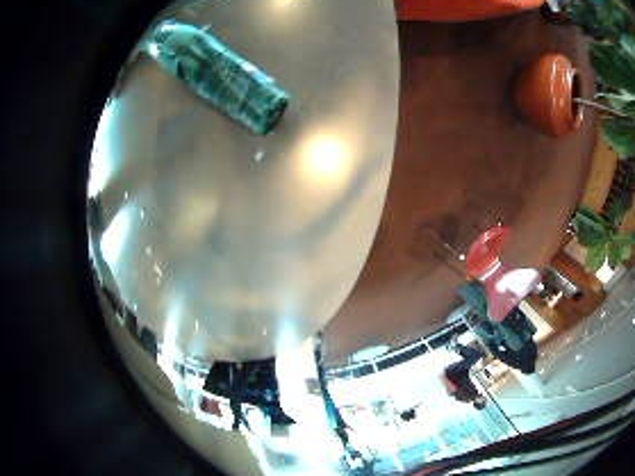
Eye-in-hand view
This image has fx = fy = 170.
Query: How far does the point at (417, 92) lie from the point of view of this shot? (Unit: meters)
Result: Approximately 0.570 meters.
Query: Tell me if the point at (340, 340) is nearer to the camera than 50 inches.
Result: no
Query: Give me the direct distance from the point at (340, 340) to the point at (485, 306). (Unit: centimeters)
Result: About 184.9 centimeters apart.
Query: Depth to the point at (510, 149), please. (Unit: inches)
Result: 24.2 inches, roughly.
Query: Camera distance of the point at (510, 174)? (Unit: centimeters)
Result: 73.8 centimeters or so.
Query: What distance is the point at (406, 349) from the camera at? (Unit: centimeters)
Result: I'd say 258.5 centimeters.
